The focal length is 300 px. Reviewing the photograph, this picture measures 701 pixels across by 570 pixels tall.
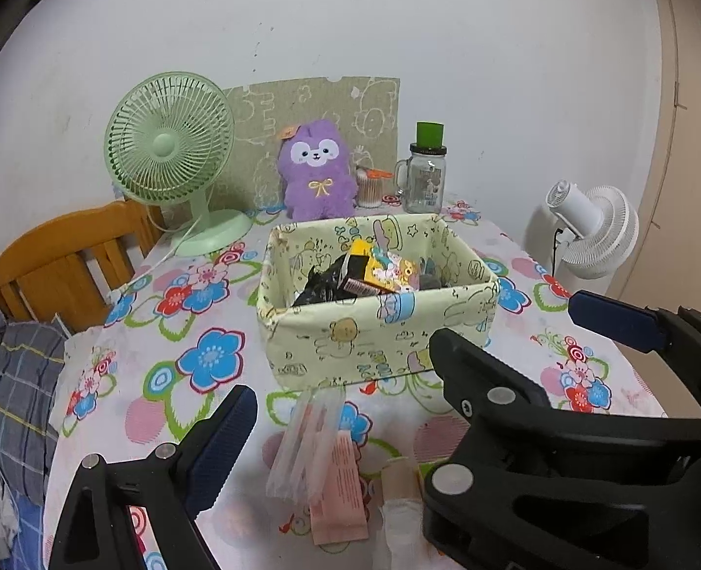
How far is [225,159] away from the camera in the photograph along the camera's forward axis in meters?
0.42

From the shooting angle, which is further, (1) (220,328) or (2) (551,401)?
(1) (220,328)

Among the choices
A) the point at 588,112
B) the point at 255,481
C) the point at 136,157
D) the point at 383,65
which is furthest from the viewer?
the point at 588,112

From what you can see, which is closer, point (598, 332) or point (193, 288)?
point (598, 332)

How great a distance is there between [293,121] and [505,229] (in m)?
0.65

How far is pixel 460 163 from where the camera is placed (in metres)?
0.67

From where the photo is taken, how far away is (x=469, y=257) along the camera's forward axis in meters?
0.27

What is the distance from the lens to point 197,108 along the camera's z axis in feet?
1.10

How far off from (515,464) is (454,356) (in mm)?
44

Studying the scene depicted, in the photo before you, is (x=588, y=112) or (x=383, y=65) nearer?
(x=383, y=65)

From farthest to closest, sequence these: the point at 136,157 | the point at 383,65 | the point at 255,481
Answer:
the point at 383,65
the point at 136,157
the point at 255,481

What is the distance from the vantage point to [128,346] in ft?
1.02

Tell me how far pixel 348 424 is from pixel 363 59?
646 millimetres

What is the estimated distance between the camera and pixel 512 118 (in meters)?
0.60

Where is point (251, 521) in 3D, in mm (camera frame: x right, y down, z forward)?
(-78, 172, 163)

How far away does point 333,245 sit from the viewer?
34.1 centimetres

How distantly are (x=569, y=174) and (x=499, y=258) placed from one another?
0.59m

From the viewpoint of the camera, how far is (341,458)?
0.658 ft

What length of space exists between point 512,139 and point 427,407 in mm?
722

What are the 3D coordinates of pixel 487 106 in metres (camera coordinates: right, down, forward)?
(0.322, -0.441, 0.583)

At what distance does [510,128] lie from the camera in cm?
62.1

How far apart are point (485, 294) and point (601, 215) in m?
0.68

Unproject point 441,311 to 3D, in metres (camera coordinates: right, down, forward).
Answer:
(0.070, 0.020, 0.223)
